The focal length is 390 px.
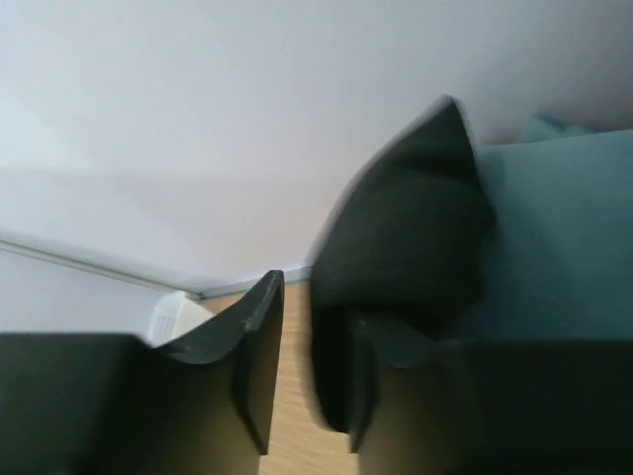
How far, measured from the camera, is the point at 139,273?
1.019m

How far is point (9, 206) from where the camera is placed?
690 millimetres

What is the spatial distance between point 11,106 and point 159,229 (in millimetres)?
305

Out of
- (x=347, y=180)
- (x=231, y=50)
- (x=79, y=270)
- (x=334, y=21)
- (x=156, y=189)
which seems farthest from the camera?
(x=79, y=270)

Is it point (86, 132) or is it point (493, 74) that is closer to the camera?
point (493, 74)

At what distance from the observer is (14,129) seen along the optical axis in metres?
0.427

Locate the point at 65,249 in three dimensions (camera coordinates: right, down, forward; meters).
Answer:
(-0.610, 0.031, 0.928)

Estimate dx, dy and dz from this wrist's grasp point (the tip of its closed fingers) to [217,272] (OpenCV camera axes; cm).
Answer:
(-22.3, 6.2, 71.9)

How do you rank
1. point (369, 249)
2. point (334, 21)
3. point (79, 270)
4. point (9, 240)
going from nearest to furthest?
1. point (369, 249)
2. point (334, 21)
3. point (9, 240)
4. point (79, 270)

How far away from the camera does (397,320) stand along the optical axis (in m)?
0.099

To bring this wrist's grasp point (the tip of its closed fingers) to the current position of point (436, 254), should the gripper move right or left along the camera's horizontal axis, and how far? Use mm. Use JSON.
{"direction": "right", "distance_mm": 40}

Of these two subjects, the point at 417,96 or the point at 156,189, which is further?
the point at 156,189

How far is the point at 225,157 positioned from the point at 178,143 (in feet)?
0.159

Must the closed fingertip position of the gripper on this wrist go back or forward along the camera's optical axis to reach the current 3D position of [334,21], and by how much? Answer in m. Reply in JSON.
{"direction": "forward", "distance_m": 0.086}

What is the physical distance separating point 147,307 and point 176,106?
913 millimetres

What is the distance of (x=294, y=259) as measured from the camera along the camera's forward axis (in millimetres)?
680

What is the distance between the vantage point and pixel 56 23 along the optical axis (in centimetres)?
27.5

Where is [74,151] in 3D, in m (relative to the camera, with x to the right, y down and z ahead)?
(-0.289, -0.101, 0.456)

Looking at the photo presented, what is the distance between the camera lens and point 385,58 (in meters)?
0.254

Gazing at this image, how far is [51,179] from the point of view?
1.786ft

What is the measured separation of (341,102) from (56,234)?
2.546 feet

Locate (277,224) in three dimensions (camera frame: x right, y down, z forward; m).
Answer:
(-0.057, -0.018, 0.544)

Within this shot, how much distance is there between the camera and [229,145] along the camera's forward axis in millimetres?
383

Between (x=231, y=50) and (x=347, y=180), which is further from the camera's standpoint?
(x=347, y=180)

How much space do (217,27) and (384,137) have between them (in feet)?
0.502

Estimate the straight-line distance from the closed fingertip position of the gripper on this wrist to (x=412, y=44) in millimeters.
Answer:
177

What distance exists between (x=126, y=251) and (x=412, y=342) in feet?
2.887
